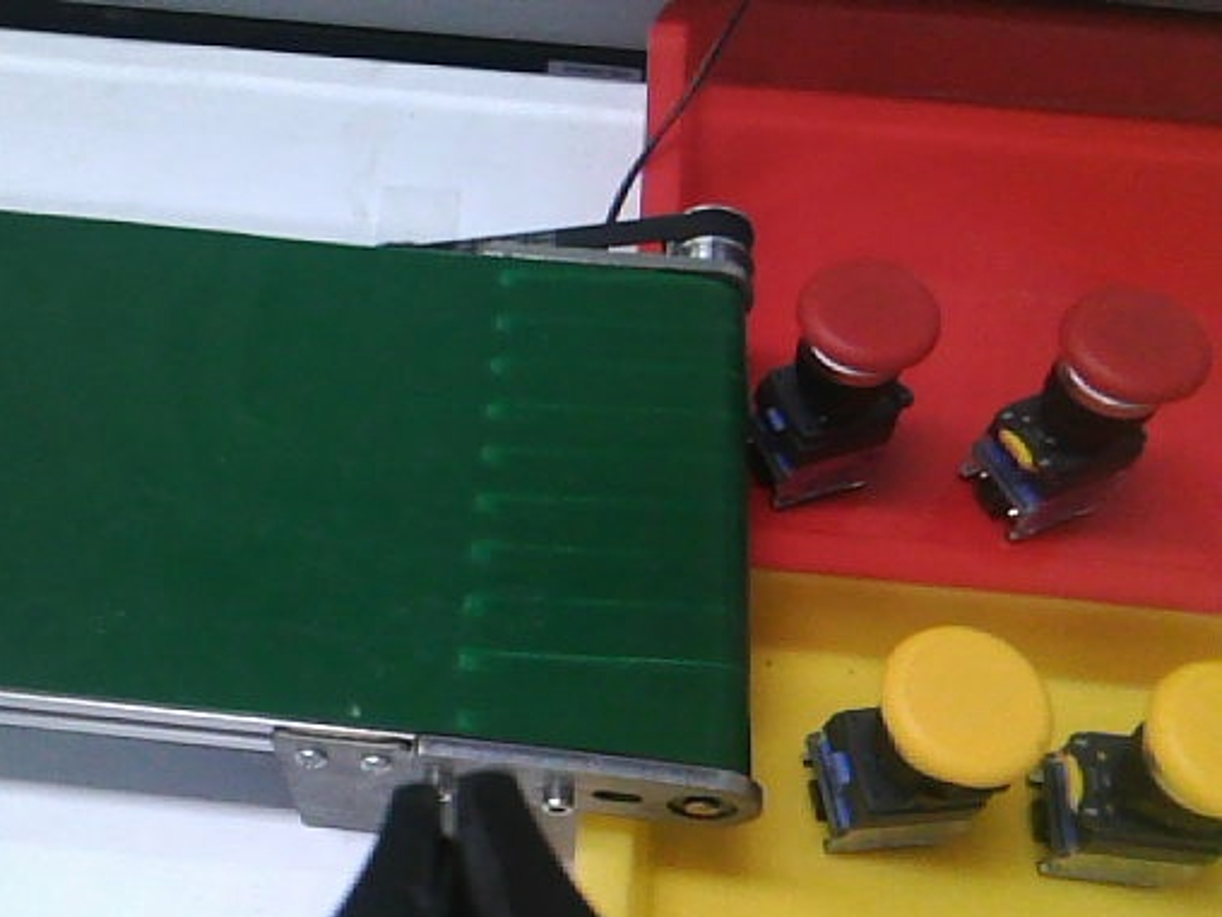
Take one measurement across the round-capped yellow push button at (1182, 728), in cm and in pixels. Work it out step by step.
Real size: about 3.2 cm
Edges: (1182, 667), (1182, 805)
Size in the image = 805 - 667 = 138 px
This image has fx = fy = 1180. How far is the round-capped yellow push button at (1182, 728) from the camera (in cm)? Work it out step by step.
Distance from the camera = focal length * real size / size in the image = 1180 * 3.2 / 138 = 27.4 cm
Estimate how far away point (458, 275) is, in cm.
34.5
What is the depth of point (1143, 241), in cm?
44.7
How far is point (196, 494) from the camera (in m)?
0.309
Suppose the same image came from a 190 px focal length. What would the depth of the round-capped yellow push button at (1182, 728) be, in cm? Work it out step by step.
Distance from the camera = focal length * real size / size in the image = 190 * 3.2 / 138 = 4.4 cm
